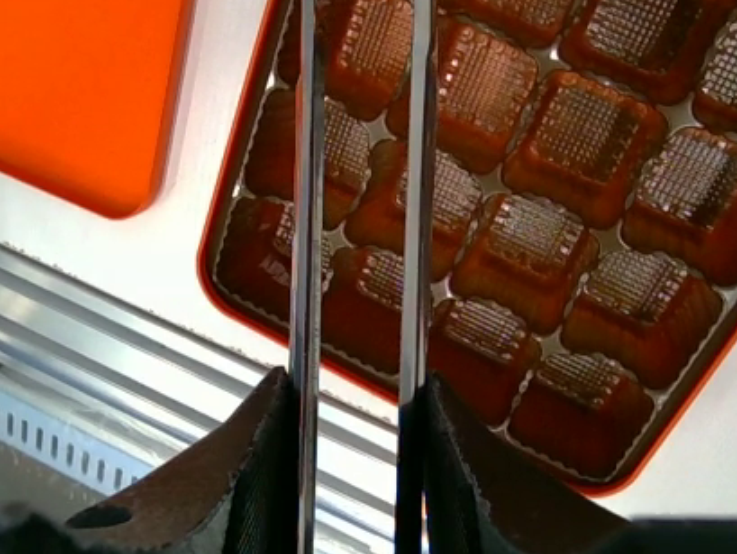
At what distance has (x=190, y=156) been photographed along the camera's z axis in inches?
12.77

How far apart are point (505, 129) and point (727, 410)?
147mm

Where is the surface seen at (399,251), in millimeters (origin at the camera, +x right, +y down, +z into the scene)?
(12, -10, 274)

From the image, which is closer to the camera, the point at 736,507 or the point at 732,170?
the point at 732,170

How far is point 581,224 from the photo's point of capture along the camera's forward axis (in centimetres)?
24.8

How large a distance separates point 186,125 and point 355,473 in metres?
0.187

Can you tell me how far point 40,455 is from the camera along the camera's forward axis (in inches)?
16.61

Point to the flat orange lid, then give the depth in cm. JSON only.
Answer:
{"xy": [27, 9], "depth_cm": 32.5}

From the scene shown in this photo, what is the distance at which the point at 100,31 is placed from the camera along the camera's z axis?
0.317m

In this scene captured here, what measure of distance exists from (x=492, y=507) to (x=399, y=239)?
203 mm

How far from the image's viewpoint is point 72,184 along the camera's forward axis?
34.9 cm

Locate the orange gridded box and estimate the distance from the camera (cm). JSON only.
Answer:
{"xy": [584, 101], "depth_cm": 23.7}

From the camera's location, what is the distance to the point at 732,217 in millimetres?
223

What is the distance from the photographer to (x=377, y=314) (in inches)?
11.34

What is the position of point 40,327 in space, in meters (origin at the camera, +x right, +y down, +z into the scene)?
(-0.183, 0.028, 0.392)

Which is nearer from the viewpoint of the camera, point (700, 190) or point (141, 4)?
point (700, 190)

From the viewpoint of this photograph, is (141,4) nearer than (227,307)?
No

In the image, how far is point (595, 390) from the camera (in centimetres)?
26.5

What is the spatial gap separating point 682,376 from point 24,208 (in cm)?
32.1
